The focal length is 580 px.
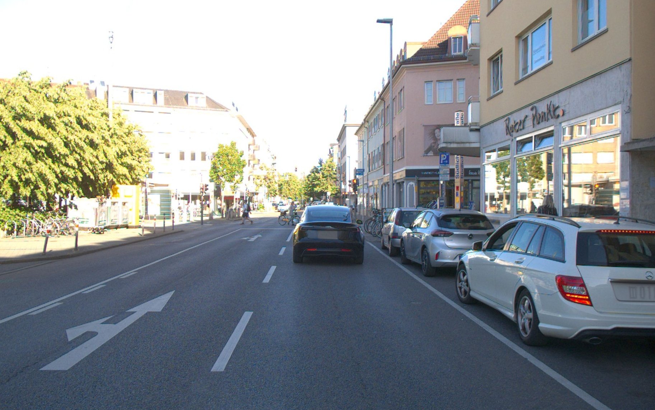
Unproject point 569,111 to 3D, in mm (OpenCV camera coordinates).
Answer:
(6533, -2396, 15697)

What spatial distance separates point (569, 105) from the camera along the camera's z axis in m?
15.7

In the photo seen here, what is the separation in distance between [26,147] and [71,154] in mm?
2635

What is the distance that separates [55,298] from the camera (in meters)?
9.60

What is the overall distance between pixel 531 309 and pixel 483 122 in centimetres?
1776

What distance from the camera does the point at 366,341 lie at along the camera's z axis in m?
6.62

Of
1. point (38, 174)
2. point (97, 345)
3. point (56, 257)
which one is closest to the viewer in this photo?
point (97, 345)

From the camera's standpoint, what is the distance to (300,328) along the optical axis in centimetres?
730

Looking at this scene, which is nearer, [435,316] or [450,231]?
[435,316]

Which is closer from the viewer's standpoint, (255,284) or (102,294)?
(102,294)

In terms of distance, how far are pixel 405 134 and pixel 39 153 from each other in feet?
83.6

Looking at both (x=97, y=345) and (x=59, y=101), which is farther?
(x=59, y=101)

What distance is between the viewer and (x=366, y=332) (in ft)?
23.2

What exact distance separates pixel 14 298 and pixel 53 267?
18.2ft

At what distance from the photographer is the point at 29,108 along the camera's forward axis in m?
23.9

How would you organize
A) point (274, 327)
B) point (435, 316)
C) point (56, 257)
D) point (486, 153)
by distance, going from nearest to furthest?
point (274, 327) → point (435, 316) → point (56, 257) → point (486, 153)

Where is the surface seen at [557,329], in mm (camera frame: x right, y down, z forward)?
(2395, 1241, 6051)

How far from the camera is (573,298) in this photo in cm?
585

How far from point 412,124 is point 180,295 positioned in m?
34.5

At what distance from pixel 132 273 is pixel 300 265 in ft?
13.1

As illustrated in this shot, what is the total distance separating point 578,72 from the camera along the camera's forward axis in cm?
1511

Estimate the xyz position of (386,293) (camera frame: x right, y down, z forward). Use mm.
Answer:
(1021, 1473, 10088)

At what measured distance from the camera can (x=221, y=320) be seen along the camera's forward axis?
7.67m
